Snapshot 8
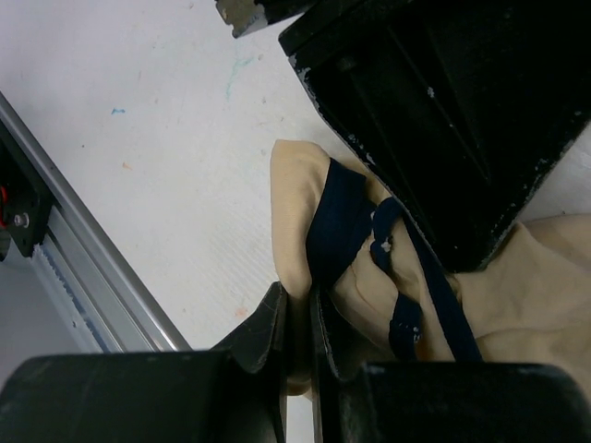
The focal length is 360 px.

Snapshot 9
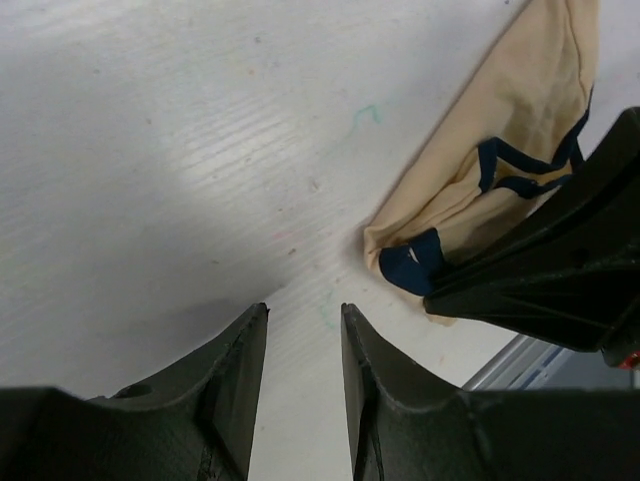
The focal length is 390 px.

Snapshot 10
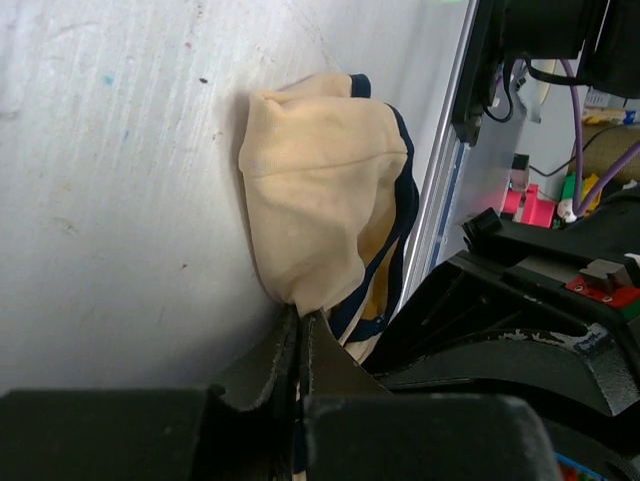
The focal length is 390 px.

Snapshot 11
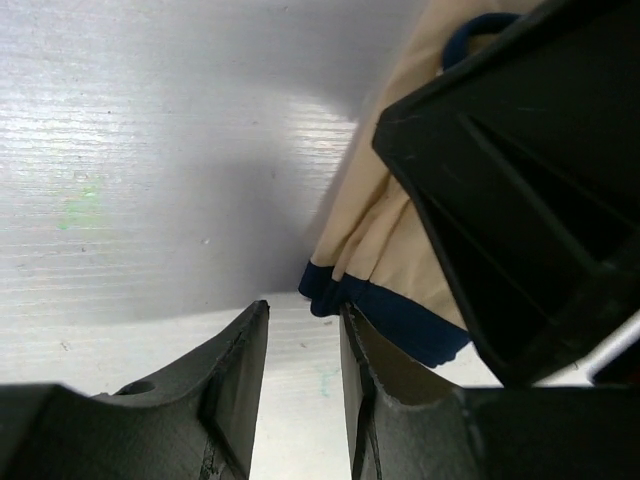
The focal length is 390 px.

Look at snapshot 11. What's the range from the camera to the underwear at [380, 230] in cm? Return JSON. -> {"answer_cm": 13.9}
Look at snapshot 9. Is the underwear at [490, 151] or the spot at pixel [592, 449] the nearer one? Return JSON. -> {"answer": "spot at pixel [592, 449]"}
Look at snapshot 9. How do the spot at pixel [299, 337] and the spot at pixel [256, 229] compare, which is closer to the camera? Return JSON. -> {"answer": "spot at pixel [256, 229]"}
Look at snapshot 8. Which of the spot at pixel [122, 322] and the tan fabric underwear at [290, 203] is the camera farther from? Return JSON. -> {"answer": "spot at pixel [122, 322]"}
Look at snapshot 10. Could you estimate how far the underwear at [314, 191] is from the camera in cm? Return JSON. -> {"answer_cm": 12.3}
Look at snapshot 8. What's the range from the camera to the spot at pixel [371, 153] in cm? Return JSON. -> {"answer_cm": 9.1}
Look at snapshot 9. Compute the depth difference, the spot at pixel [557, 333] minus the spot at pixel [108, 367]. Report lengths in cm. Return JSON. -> {"answer_cm": 4.3}
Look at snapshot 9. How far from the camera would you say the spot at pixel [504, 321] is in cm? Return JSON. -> {"answer_cm": 18.8}
